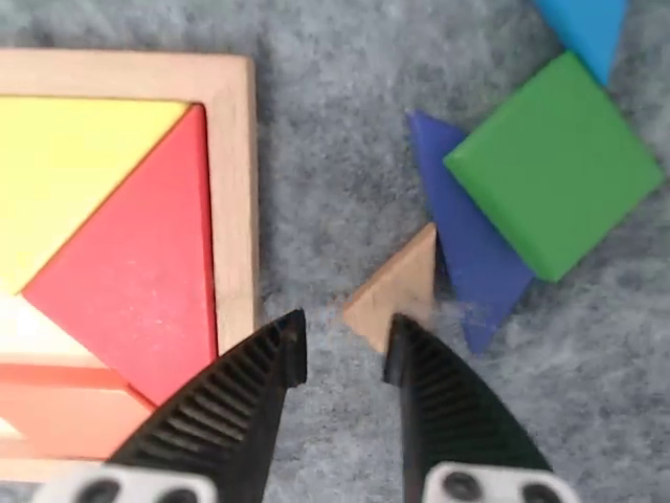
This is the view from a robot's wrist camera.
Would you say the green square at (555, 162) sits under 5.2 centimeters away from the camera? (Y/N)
N
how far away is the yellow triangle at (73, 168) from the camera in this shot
The z-distance from the camera to the yellow triangle at (73, 168) is 10.8 centimeters.
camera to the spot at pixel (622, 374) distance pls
The camera sees the spot at pixel (622, 374) at a depth of 13.0 centimeters.
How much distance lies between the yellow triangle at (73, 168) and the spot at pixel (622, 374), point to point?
The yellow triangle at (73, 168) and the spot at pixel (622, 374) are 14.9 centimeters apart.
